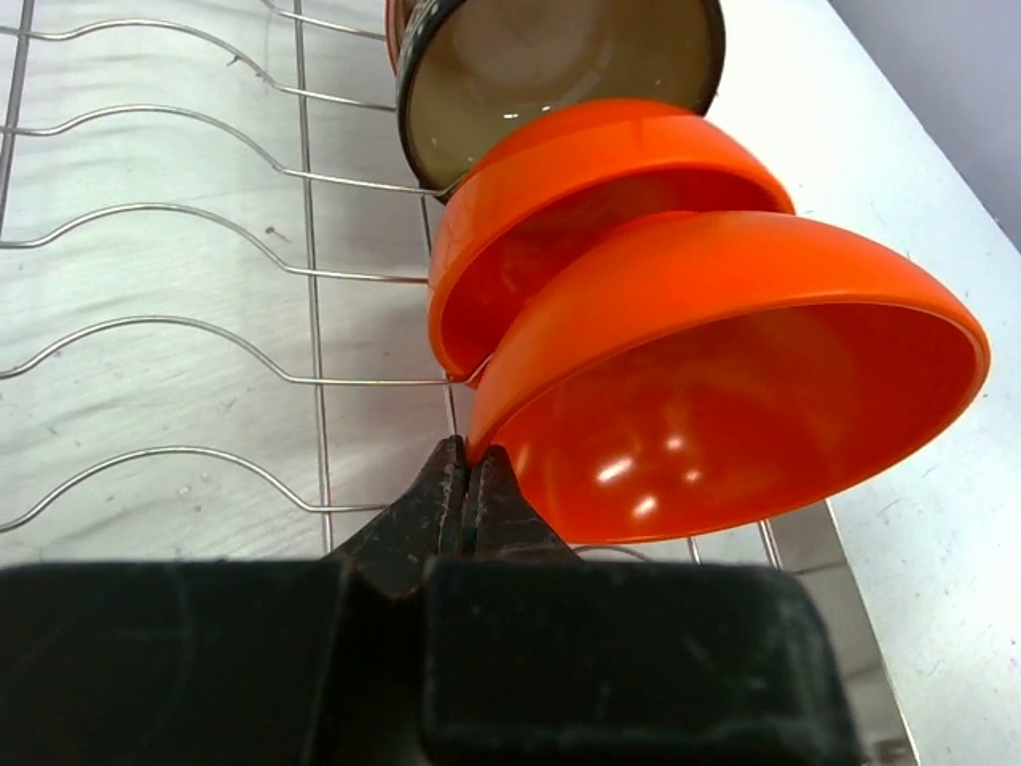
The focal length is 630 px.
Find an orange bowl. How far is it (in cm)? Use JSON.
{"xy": [721, 367], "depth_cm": 17.6}
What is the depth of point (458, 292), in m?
0.187
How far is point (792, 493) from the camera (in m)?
0.171
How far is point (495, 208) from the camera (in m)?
0.151
